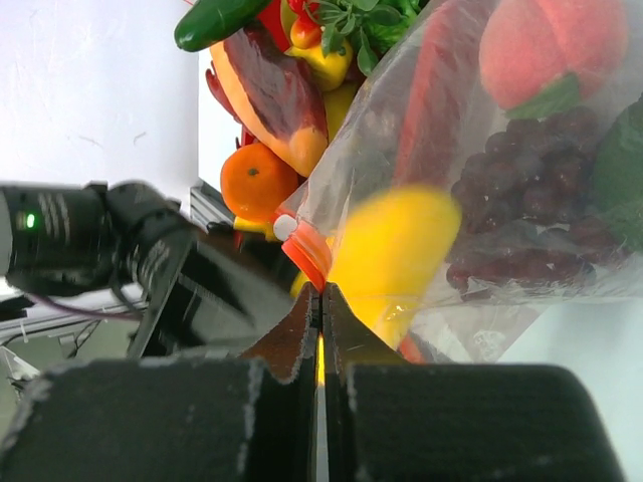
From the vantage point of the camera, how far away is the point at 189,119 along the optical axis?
0.886m

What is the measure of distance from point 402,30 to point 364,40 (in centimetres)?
3.0

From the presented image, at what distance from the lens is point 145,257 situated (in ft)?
0.815

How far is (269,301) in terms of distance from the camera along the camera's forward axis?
19.3 centimetres

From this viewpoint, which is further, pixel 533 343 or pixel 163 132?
pixel 163 132

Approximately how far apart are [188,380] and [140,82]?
92.1 centimetres

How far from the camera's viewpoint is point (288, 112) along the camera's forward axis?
0.321 metres

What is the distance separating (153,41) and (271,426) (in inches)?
36.46

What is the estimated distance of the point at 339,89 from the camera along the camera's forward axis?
1.119 ft

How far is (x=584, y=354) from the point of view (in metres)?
0.283

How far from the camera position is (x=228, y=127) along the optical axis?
2.440ft

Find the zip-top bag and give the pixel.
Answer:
(403,131)

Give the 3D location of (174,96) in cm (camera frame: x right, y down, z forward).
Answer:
(-33.1, -32.0, 85.0)

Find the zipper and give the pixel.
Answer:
[309,246]

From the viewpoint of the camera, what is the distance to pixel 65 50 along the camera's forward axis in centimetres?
71.8

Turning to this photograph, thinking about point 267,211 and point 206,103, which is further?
point 206,103

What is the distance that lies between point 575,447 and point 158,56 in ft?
3.097

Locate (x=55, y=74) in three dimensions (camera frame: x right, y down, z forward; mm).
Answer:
(-504, -315, 724)

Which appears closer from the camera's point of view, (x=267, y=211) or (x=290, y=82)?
(x=290, y=82)
